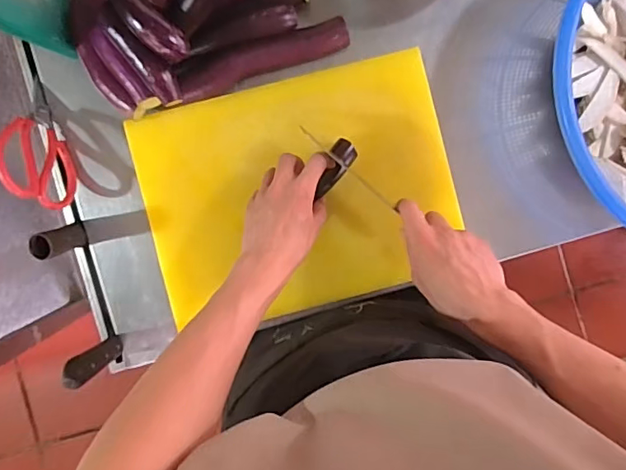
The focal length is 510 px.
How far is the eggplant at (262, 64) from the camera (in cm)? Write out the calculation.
Endpoints: (179, 88), (347, 31)
Actual size ≈ 23.0 cm
Apparent size = √((347 − 179)² + (88 − 31)²) = 177 px
Depth = focal length × actual size / apparent size = 510 × 23.0 / 177 = 66.3 cm
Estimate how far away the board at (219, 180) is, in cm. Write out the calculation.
Endpoints: (148, 226), (446, 152)
Actual size ≈ 40.5 cm
Apparent size = √((446 − 148)² + (226 − 152)²) = 307 px
Depth = focal length × actual size / apparent size = 510 × 40.5 / 307 = 67.3 cm
